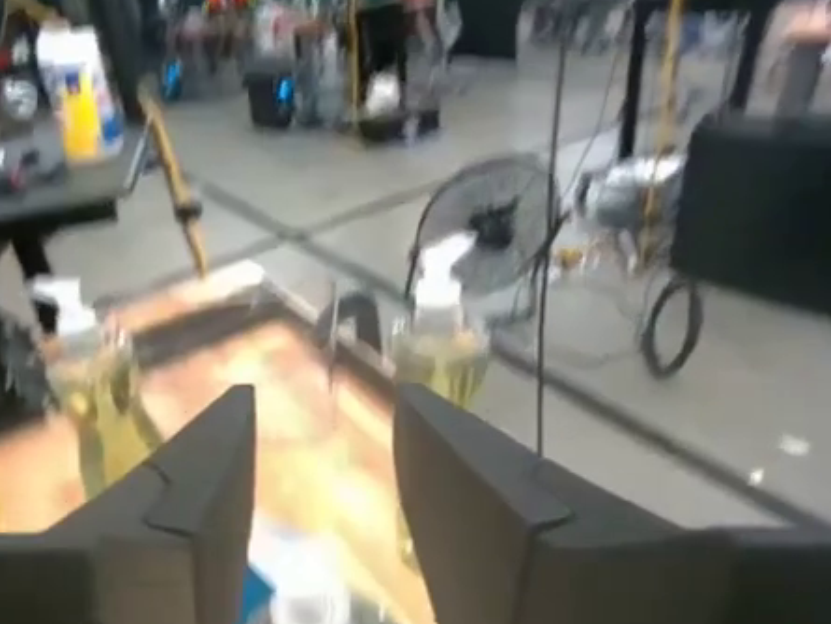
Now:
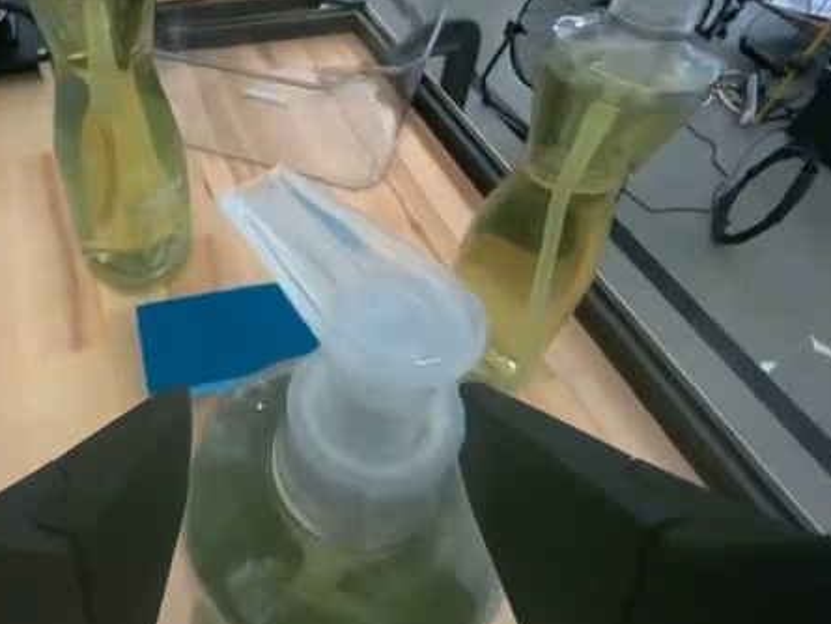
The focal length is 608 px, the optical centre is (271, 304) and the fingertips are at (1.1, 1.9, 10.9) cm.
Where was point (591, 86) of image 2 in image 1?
[425, 363]
